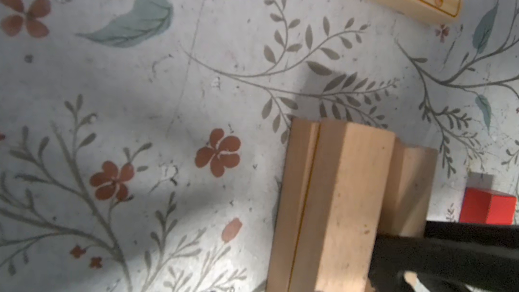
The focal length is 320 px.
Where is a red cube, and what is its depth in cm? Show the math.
Position in the image: (490, 207)
Edge pixels: (462, 204), (515, 210)
Size in the image = sqrt((515 - 462)^2 + (210 - 204)^2) = 53 px
Real size: about 3.3 cm
Distance = focal length * real size / size in the image = 320 * 3.3 / 53 = 19.9 cm
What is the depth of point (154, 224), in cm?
11.0
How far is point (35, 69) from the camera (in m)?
0.09
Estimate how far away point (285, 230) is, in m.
0.13
